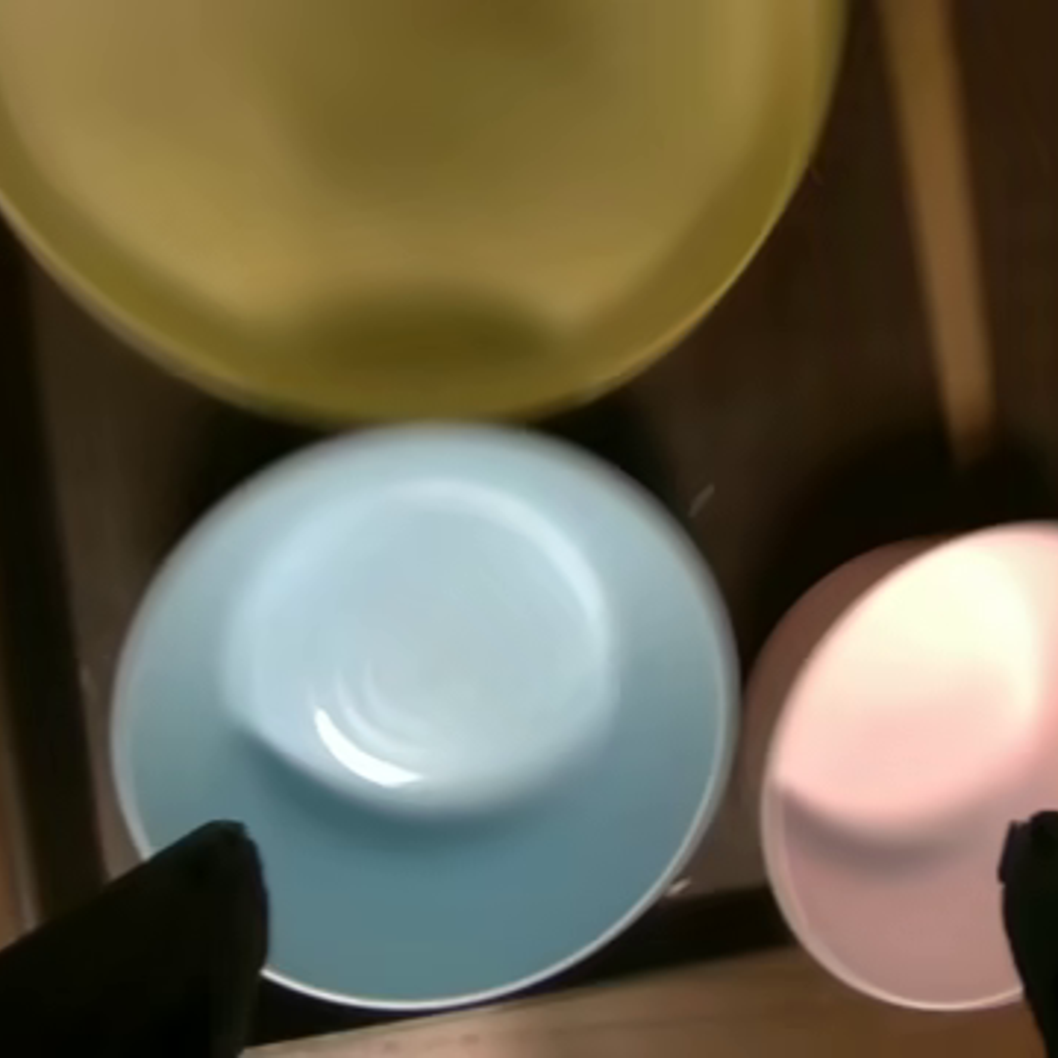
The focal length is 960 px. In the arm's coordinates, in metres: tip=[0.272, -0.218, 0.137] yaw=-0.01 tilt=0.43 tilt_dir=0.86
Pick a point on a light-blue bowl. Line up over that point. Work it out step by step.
Light-blue bowl: pixel (427, 674)
Spot straight below the gripper: (457, 601)
Gap right in the image ≈ -0.007 m
Gap up in the image ≈ -0.017 m
Image right, in the arm's axes = (cos(yaw), sin(yaw)) = (cos(-0.01), sin(-0.01)) = (1.000, -0.010)
Image up, in the arm's axes = (-sin(yaw), cos(yaw)) = (0.010, 1.000)
Move = gap right * image right + gap up * image up = -0.007 * (1.000, -0.010) + (-0.017) * (0.010, 1.000) = (-0.007, -0.017) m
Target = tip + move = (0.272, -0.218) + (-0.007, -0.017) = (0.265, -0.235) m
Distance to move = sqrt((-0.007)^2 + (-0.017)^2) = 0.018 m
Already lined up (within 0.02 m)? 0.018 < 0.02, so yes
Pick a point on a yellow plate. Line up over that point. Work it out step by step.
Yellow plate: pixel (407, 207)
Spot straight below the gripper: (457, 601)
Gap right in the image ≈ -0.010 m
Gap up in the image ≈ 0.091 m
Image right, in the arm's axes = (cos(yaw), sin(yaw)) = (cos(-0.01), sin(-0.01)) = (1.000, -0.010)
Image up, in the arm's axes = (-sin(yaw), cos(yaw)) = (0.010, 1.000)
Move = gap right * image right + gap up * image up = -0.010 * (1.000, -0.010) + 0.091 * (0.010, 1.000) = (-0.009, 0.091) m
Target = tip + move = (0.272, -0.218) + (-0.009, 0.091) = (0.263, -0.127) m
Distance to move = sqrt((-0.009)^2 + 0.091^2) = 0.091 m
Already lined up (within 0.02 m)? 0.091 >= 0.02, so no
